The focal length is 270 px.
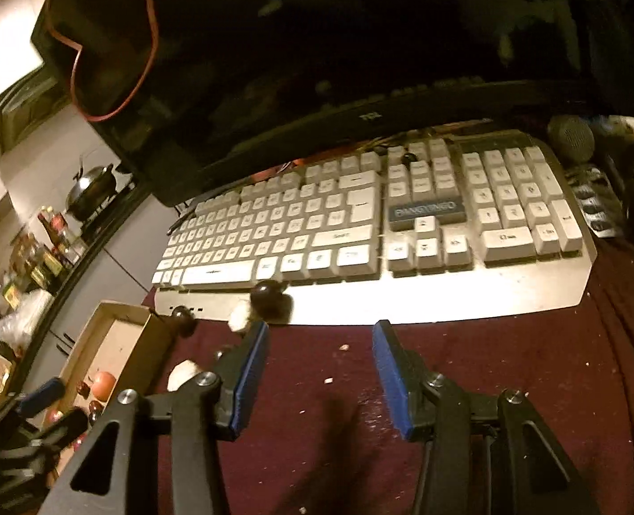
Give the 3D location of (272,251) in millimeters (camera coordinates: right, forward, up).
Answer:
(-36, 223, 5)

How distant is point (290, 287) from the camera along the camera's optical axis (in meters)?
0.22

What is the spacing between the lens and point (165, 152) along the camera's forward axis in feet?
1.01

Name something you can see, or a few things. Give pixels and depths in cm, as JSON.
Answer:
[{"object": "tray", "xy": [140, 344], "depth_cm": 20.6}]

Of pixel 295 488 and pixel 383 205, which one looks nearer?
pixel 295 488

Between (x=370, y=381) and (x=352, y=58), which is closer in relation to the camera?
(x=370, y=381)

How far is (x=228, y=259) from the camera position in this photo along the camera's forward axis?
9.72 inches

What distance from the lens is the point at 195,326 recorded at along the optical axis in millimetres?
242

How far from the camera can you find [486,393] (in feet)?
0.35

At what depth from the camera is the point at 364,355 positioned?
6.10 inches

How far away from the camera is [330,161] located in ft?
0.86

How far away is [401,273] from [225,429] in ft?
0.48

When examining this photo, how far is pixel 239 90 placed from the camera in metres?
0.23

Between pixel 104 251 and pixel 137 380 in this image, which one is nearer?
pixel 137 380

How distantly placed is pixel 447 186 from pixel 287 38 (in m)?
0.18

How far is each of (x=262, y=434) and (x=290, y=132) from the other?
0.867 ft

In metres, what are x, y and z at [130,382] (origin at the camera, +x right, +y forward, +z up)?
(-0.171, 0.189, -0.114)

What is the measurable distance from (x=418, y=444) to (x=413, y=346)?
0.187ft
